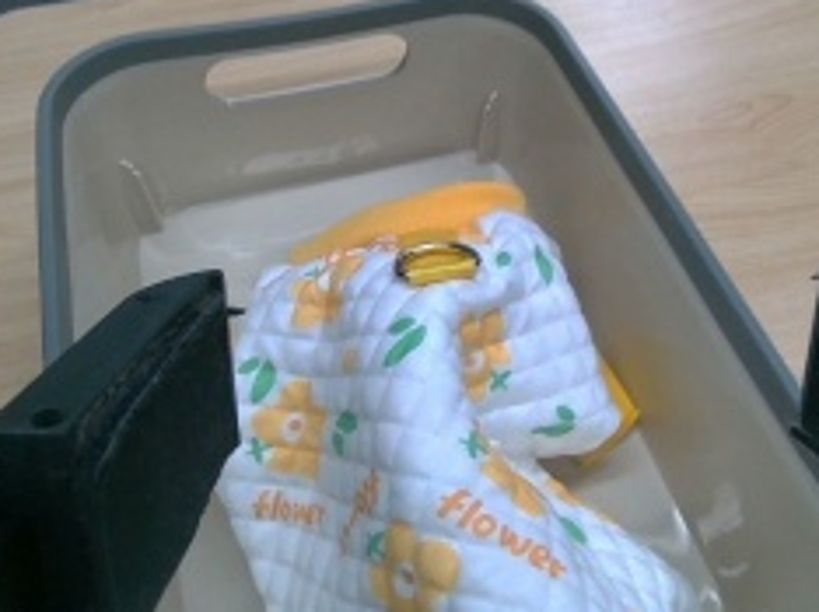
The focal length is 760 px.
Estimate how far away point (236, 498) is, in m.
0.23
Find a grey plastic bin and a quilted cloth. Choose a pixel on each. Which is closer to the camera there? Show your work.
Grey plastic bin: pixel (225, 134), depth ≈ 32.4 cm
Quilted cloth: pixel (442, 575), depth ≈ 16.7 cm
Compare the depths: 16.7 < 32.4
Closer to the camera: quilted cloth
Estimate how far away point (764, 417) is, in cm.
22.0
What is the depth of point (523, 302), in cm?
24.1
